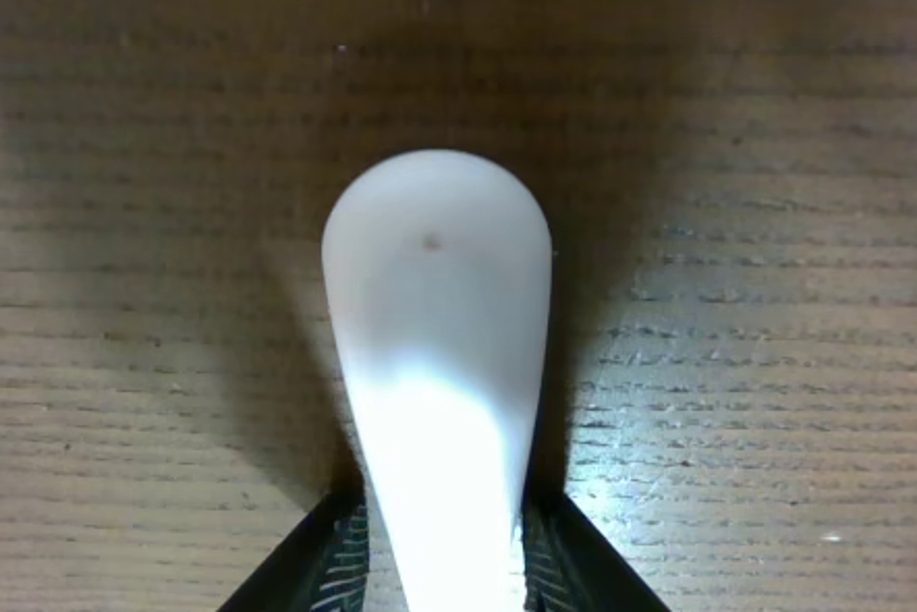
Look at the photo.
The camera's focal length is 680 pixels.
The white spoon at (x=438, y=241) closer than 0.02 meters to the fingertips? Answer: no
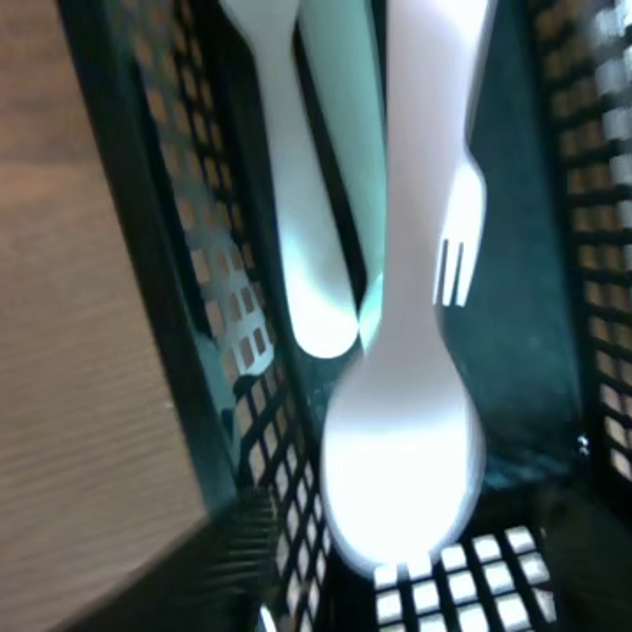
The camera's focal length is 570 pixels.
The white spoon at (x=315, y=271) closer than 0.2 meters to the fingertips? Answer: yes
